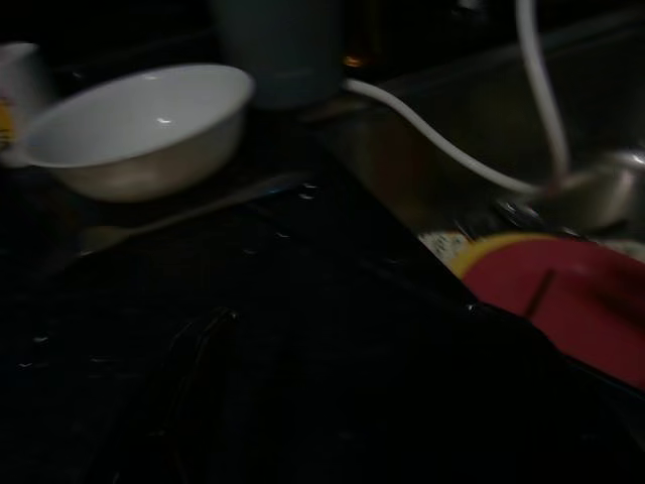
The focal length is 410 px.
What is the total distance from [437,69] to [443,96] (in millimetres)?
30

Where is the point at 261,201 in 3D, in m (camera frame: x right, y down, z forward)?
(-0.041, -0.027, 0.262)

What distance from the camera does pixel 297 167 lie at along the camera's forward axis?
0.291 meters

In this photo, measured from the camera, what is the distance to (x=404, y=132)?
43.3 cm

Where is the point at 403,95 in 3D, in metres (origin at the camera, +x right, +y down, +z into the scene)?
(0.081, -0.155, 0.423)

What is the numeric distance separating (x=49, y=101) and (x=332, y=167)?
250mm

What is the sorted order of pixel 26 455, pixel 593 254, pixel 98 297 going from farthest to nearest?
pixel 593 254 > pixel 98 297 > pixel 26 455

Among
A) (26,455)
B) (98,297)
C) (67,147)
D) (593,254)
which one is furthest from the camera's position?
(593,254)

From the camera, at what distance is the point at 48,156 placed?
263 mm

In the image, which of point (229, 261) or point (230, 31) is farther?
point (230, 31)

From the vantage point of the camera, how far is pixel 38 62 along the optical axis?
328mm

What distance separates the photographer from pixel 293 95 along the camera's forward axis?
361mm

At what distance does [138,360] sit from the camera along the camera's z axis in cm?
17.7

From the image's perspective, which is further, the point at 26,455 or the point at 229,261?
the point at 229,261

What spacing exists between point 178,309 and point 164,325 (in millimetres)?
10

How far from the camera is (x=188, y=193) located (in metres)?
0.274

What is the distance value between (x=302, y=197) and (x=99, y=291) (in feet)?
0.421

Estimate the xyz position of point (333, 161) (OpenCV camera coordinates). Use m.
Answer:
(0.005, -0.059, 0.294)

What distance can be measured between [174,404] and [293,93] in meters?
0.332

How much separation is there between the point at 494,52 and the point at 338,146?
21.4 cm

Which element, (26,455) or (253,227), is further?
(253,227)

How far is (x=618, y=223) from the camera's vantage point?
1.672 ft

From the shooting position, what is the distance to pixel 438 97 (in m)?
0.436
